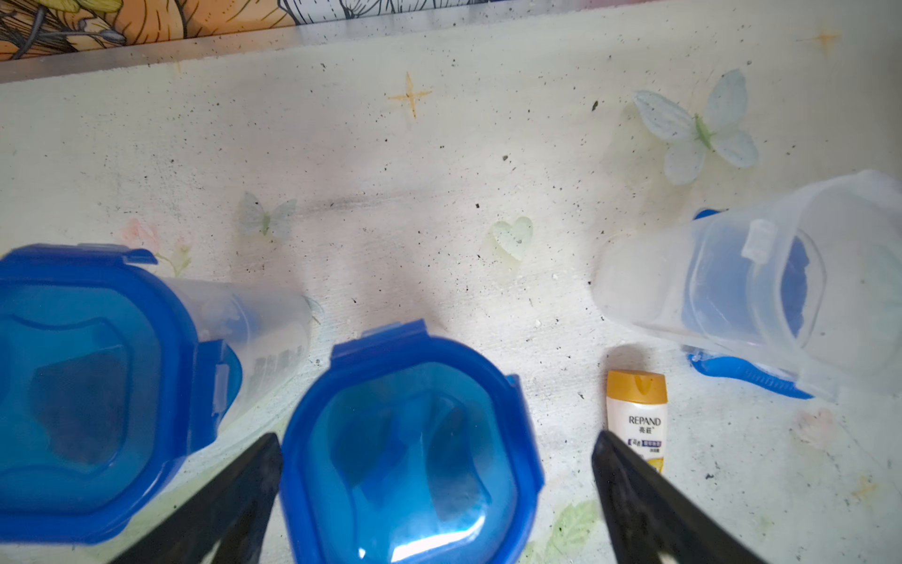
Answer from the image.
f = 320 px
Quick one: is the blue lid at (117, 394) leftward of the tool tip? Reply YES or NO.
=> YES
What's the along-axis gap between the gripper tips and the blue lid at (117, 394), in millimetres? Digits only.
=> 9
